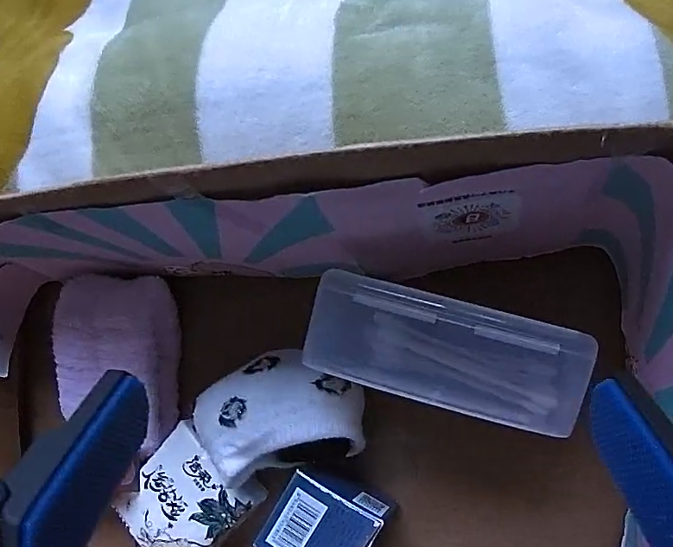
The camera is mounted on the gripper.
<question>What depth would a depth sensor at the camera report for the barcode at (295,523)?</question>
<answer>17.9 centimetres</answer>
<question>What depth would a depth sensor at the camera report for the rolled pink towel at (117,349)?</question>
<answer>21.3 centimetres</answer>
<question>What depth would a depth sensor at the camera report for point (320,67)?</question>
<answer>22.1 centimetres</answer>
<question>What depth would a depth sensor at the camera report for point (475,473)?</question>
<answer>19.0 centimetres</answer>
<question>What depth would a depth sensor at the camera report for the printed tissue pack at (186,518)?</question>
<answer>20.3 centimetres</answer>
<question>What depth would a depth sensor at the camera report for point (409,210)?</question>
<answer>14.3 centimetres</answer>
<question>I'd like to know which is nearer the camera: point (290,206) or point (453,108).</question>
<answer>point (290,206)</answer>
